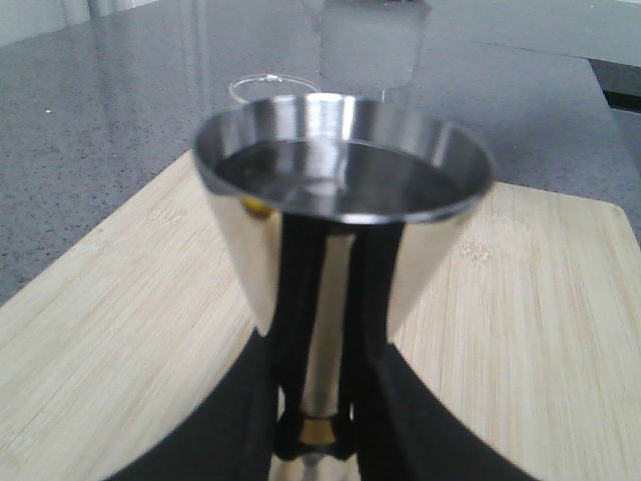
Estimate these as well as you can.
Guess how far pixel (33,262) is from the lens.
10.2 inches.
If I'm looking through this camera, how far away is pixel (1,292)?
9.5 inches.
Could you check which is nearer to the camera, pixel (142,176) or pixel (512,143)?
Pixel (142,176).
Verify: pixel (575,58) has smaller depth from the camera than pixel (267,168).
No.
From this vantage point, how far off is pixel (625,168)?
15.9 inches.
Compute the norm of the vector from pixel (267,168) to pixel (1,292).
8.1 inches.
